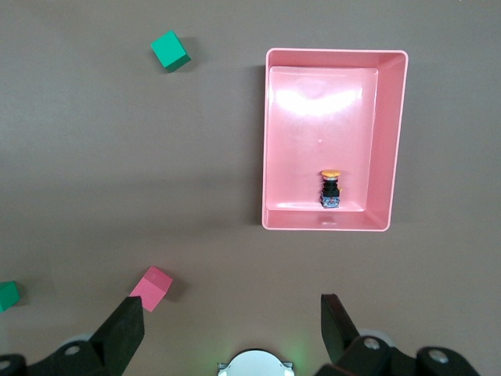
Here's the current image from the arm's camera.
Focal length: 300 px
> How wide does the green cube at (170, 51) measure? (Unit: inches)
2.0 in, roughly.
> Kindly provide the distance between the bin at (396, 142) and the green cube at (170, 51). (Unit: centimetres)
Just about 44.6 cm.
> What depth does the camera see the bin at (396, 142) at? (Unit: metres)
Somewhere near 0.545 m.
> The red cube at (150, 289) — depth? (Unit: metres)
0.642 m, roughly.
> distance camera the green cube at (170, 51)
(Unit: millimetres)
Maybe 556 mm.
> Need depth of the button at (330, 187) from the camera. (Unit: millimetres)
Maybe 629 mm.
